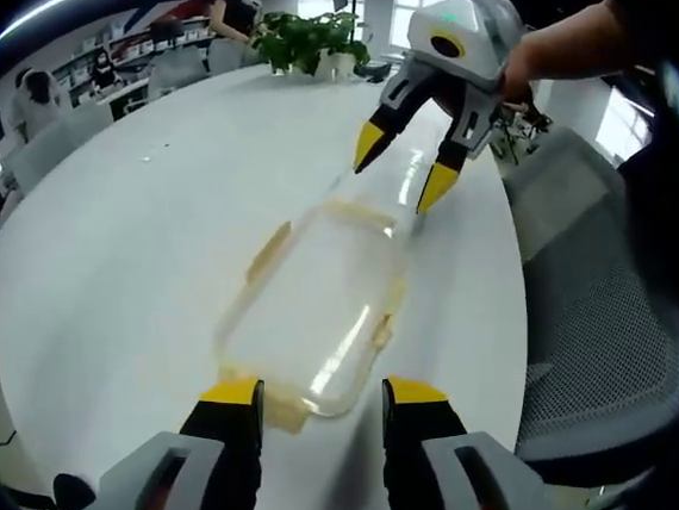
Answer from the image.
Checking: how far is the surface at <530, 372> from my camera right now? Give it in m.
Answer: around 0.164 metres
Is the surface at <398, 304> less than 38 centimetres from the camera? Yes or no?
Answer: yes
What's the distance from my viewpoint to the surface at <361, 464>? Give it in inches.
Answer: around 4.6 inches
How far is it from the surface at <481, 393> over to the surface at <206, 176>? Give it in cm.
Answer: around 38.3 centimetres
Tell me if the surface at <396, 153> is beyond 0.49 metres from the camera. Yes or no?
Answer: no
